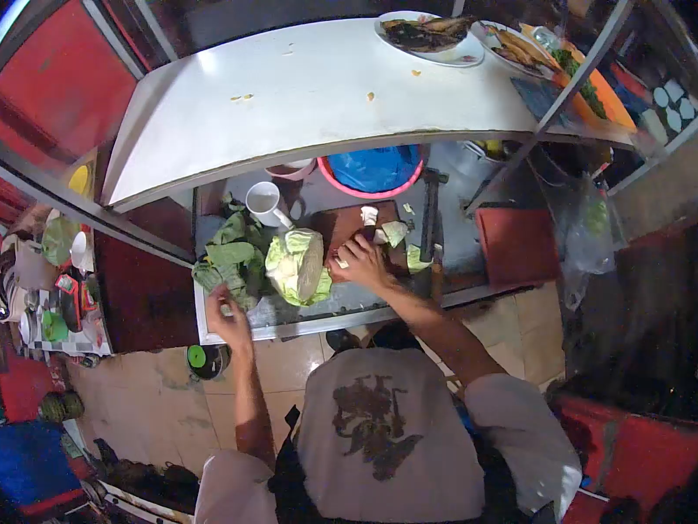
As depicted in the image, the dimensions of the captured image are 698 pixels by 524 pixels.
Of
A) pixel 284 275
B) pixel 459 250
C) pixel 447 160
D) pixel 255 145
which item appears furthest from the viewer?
pixel 447 160

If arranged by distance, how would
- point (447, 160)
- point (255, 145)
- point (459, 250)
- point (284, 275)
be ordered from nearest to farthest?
point (255, 145) → point (284, 275) → point (459, 250) → point (447, 160)

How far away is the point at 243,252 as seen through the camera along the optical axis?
556 mm

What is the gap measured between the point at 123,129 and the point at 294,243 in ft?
1.417

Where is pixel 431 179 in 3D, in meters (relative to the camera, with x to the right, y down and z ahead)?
(0.220, -0.217, 0.669)

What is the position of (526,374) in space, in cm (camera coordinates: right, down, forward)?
(114.5, 73.0, 134.8)

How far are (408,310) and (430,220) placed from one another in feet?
0.751

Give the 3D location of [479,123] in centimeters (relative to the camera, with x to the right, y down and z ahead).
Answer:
(19.4, -20.2, 32.7)

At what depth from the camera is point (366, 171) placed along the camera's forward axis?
55.3 cm

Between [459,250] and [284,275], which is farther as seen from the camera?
[459,250]

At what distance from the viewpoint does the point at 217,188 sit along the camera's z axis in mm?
672

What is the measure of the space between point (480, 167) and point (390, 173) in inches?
12.35

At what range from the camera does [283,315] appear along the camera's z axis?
0.616 meters

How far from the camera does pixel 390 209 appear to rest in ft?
2.131

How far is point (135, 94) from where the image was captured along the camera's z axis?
1.135 feet

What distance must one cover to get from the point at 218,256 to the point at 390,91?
1.558ft

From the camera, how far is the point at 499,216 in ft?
2.030

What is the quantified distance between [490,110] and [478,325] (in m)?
1.441

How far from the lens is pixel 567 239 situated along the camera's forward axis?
56.7 cm

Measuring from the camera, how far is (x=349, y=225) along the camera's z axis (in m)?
0.623

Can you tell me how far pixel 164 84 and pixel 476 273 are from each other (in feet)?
2.716
